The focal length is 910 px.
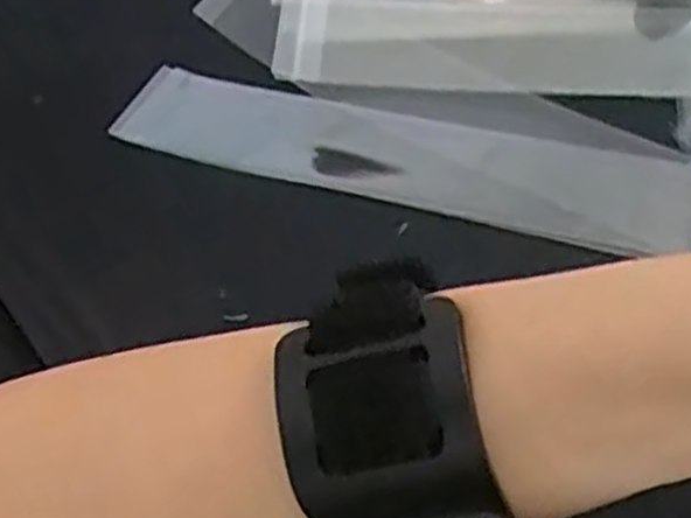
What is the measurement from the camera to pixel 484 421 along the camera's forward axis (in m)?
0.16

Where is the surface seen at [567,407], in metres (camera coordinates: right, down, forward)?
(0.038, 0.025, 0.154)

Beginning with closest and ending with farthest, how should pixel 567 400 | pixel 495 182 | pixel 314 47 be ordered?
pixel 567 400 < pixel 495 182 < pixel 314 47

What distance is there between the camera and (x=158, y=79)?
329mm

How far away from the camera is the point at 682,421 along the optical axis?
0.498 ft

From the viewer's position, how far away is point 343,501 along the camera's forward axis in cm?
16.3

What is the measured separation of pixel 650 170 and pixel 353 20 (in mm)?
120

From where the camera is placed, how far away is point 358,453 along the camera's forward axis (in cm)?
15.9

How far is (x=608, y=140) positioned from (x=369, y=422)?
17.3cm

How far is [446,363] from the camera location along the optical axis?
0.518 feet

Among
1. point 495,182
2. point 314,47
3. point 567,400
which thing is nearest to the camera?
point 567,400

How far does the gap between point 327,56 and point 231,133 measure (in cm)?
5.0

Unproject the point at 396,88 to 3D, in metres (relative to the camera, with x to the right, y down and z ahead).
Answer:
(0.018, -0.060, 0.321)

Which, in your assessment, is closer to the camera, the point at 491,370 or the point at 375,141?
the point at 491,370

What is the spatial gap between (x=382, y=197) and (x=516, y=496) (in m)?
0.14

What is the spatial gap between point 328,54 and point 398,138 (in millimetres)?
49

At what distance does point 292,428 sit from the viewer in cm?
16.4

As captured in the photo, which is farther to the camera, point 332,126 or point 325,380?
point 332,126

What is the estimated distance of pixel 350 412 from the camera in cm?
16.2

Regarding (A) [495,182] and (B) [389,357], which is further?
(A) [495,182]

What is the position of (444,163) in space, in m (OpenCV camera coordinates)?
(0.032, -0.031, 0.296)

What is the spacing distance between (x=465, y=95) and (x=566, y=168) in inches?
1.98

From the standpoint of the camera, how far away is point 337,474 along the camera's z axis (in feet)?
0.52
